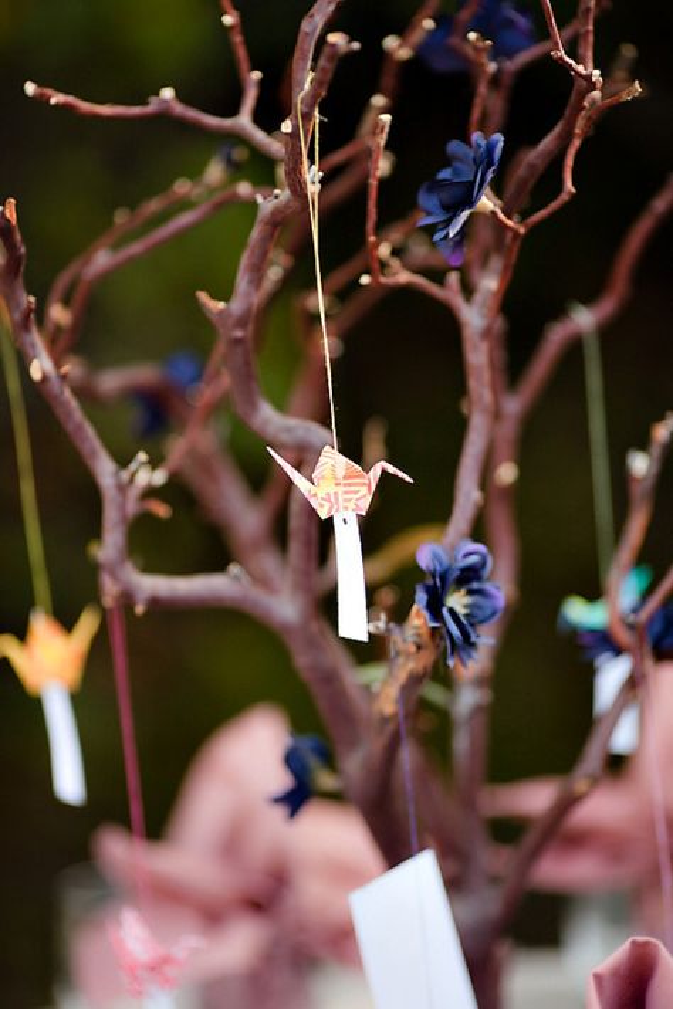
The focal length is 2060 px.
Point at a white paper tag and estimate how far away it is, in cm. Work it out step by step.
Location: (64, 745)
Opposite edges: (53, 683), (74, 805)
Span in the image = √((74 - 53)² + (805 - 683)²) = 124 px
Physical span ≈ 4.9 cm
Distance from the camera = focal length · physical span / span in the image = 2060 · 4.9 / 124 = 81.4 cm
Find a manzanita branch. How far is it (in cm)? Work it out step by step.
Location: (163, 109)
Opposite edges: (24, 87), (280, 144)
Span in the image = √((280 - 24)² + (144 - 87)²) = 262 px
Physical span ≈ 9.2 cm
Distance from the camera = focal length · physical span / span in the image = 2060 · 9.2 / 262 = 72.3 cm
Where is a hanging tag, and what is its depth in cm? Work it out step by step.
Location: (344, 507)
Opposite edges: (331, 446), (359, 640)
Span in the image = √((359 - 331)² + (640 - 446)²) = 196 px
Physical span ≈ 6.6 cm
Distance from the camera = focal length · physical span / span in the image = 2060 · 6.6 / 196 = 69.4 cm
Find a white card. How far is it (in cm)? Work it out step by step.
Location: (349, 578)
Opposite edges: (344, 511), (355, 640)
Span in the image = √((355 - 344)² + (640 - 511)²) = 129 px
Physical span ≈ 4.3 cm
Distance from the camera = focal length · physical span / span in the image = 2060 · 4.3 / 129 = 68.7 cm
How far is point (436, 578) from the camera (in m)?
0.703
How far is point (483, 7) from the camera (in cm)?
76.9
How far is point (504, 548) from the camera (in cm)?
91.6
